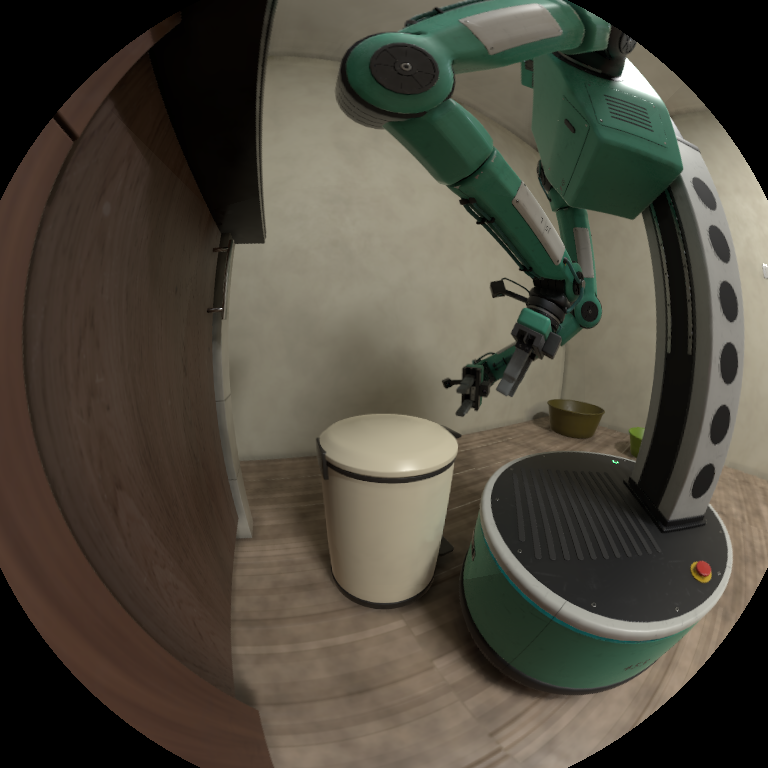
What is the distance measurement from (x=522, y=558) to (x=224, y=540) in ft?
1.71

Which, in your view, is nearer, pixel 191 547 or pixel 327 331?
pixel 191 547

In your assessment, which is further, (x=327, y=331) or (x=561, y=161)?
(x=327, y=331)

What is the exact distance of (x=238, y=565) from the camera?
452mm

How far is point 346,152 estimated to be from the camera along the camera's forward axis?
36.68 inches

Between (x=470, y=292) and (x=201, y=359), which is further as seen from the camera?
(x=470, y=292)

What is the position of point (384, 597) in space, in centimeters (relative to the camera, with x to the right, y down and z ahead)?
(0.1, 42.1, 38.3)

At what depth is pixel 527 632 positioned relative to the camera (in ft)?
0.58

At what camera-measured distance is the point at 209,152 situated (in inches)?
6.89

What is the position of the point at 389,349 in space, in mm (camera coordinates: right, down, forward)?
(26, -163, 1204)

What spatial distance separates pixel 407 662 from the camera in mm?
258

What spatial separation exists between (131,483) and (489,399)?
1640 mm

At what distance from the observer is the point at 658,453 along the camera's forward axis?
26.2 cm

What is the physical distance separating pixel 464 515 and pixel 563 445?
94.7 cm

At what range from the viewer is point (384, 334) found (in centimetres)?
118.2

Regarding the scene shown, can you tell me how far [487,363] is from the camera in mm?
692

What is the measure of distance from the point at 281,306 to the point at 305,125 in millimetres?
1051

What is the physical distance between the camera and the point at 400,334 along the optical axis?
1213 mm

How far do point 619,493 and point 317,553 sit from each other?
71.6 cm

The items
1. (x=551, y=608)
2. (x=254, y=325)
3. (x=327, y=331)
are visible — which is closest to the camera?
(x=551, y=608)

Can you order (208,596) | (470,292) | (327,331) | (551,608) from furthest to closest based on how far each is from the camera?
(470,292)
(327,331)
(208,596)
(551,608)

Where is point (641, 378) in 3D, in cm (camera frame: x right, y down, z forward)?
(184.9, -3.9, 117.7)

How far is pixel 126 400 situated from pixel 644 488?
77.6cm
